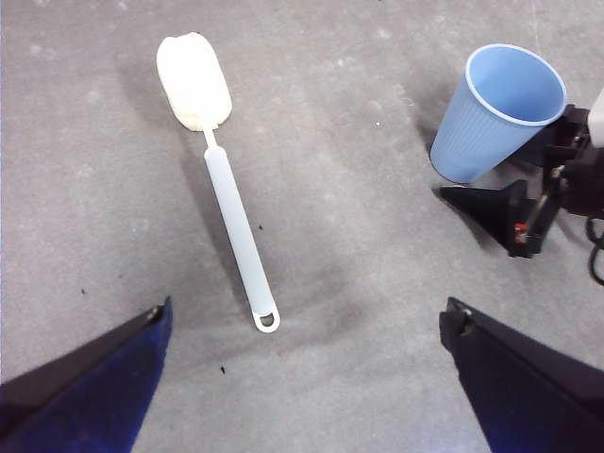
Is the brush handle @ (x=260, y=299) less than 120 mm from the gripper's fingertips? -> No
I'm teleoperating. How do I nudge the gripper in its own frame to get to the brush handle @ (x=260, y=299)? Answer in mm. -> In the end effector's frame, the offset from the fingertips to the brush handle @ (x=260, y=299) is 38 mm to the left, 101 mm down and 183 mm forward.
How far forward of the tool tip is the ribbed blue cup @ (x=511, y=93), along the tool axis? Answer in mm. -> Roughly 268 mm.
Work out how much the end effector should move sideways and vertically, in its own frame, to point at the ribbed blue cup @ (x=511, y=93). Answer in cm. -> In the gripper's frame, pointing the fingers straight at the ribbed blue cup @ (x=511, y=93) calls for a shift of 17.1 cm to the right and 5.0 cm up.
